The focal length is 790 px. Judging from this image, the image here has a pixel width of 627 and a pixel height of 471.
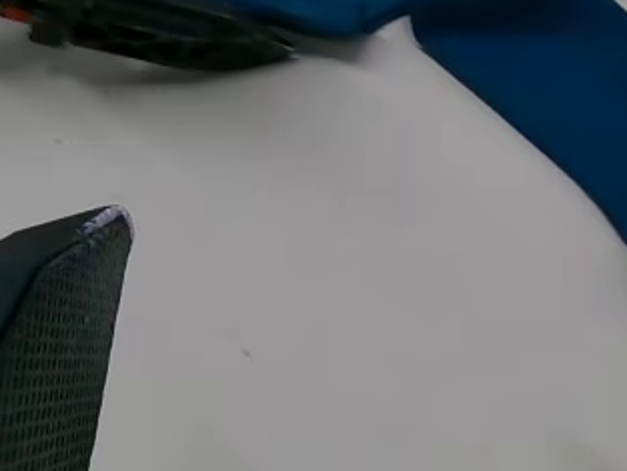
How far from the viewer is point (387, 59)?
10.94 inches

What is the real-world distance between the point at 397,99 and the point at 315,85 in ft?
0.093

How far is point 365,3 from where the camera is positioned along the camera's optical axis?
0.298 metres

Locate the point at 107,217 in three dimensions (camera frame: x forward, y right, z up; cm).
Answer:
(9.6, -2.5, 0.2)

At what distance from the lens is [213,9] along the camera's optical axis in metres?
0.258

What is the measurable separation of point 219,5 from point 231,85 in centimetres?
2.8

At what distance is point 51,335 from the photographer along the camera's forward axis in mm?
77

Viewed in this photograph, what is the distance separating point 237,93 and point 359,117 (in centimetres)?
4.2

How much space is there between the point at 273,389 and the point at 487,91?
0.456 ft

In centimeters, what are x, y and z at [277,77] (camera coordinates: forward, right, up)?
(26.6, -1.3, 5.4)

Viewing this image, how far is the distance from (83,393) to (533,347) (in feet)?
0.428

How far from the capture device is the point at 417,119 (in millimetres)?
255

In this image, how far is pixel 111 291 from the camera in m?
0.097

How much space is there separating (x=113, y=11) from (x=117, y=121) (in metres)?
0.035

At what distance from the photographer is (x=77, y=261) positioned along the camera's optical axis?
0.084m

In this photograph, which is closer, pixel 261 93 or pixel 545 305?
pixel 545 305

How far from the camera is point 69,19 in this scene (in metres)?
0.241

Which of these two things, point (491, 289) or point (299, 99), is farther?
point (299, 99)

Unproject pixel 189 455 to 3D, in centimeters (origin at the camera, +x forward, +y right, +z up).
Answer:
(16.6, -2.5, -4.5)

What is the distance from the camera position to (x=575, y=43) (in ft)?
0.929

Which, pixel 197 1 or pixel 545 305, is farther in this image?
pixel 197 1
